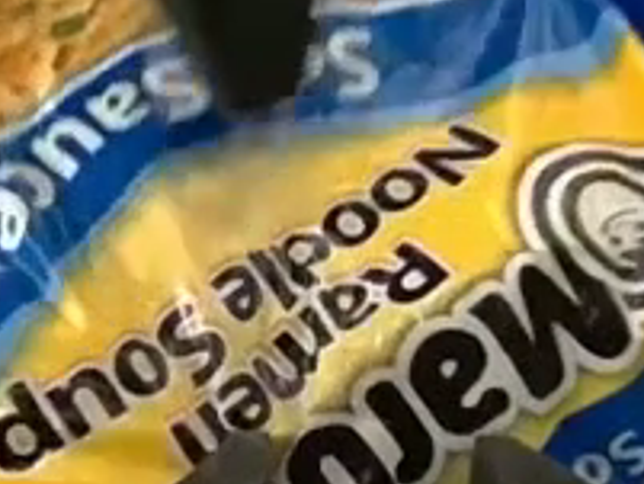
sensor-to-point 546,88 distance: 12.4 cm
depth at point 267,443: 10.1 cm
point 267,469 camera distance: 9.5 cm
